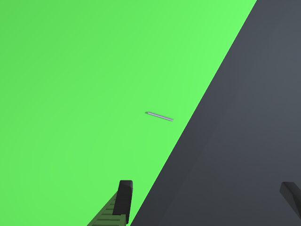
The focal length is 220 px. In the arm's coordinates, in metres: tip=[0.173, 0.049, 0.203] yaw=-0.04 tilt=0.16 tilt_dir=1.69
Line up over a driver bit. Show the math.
Driver bit: pixel (160, 116)
Spot straight below the gripper: (176, 107)
Offset right in the image ≈ -0.027 m
Offset up in the image ≈ -0.016 m
Image right, in the arm's axes = (cos(yaw), sin(yaw)) = (cos(-0.04), sin(-0.04)) = (0.999, -0.040)
Image up, in the arm's axes = (-sin(yaw), cos(yaw)) = (0.040, 0.999)
Move = offset right × image right + offset up × image up = -0.027 × (0.999, -0.040) + (-0.016) × (0.040, 0.999) = (-0.028, -0.015) m
Target = tip + move = (0.173, 0.049) + (-0.028, -0.015) = (0.145, 0.034) m
Length of the move = √((-0.028)² + (-0.015)²) = 0.032 m
Lined up before moving (within 0.02 m)? 0.032 ≥ 0.02, so no
